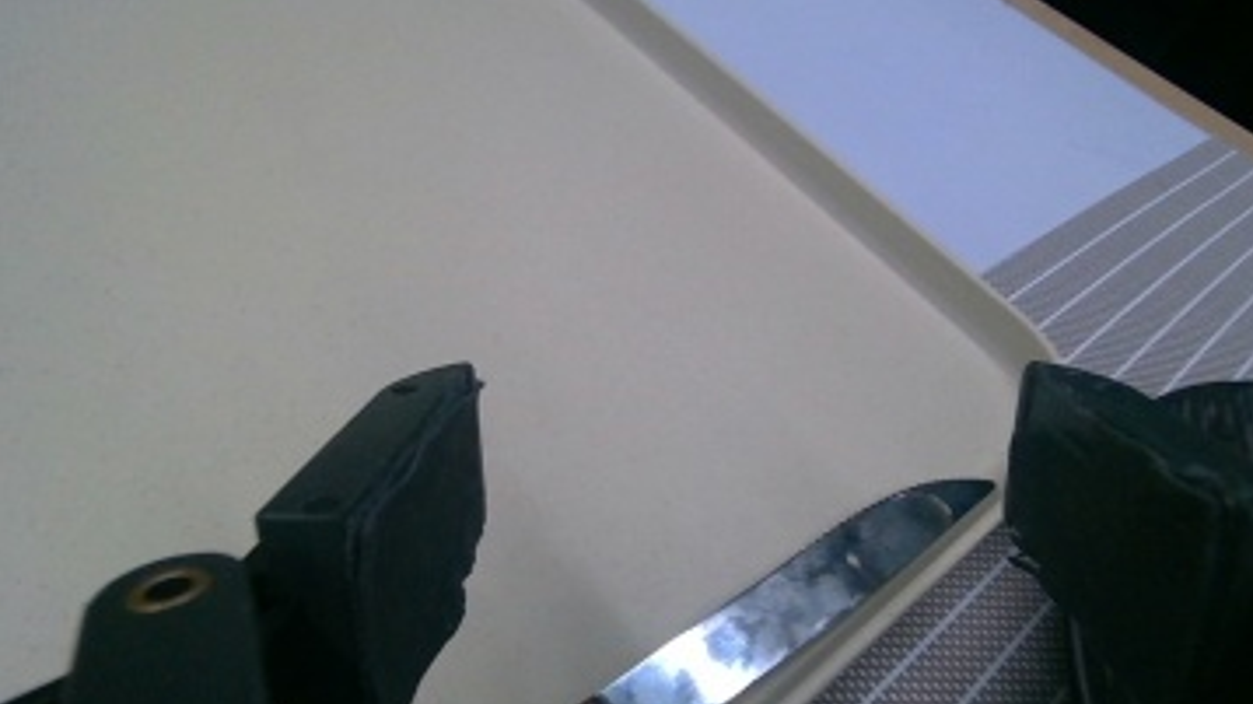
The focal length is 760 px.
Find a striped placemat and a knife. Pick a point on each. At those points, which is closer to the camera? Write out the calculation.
Striped placemat: at (1205, 281), depth ~ 27.6 cm
Knife: at (722, 653), depth ~ 13.9 cm
Depths: 13.9 < 27.6
Closer to the camera: knife
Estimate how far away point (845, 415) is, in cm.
19.0
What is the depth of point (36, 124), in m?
0.187
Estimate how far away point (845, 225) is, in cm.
23.7
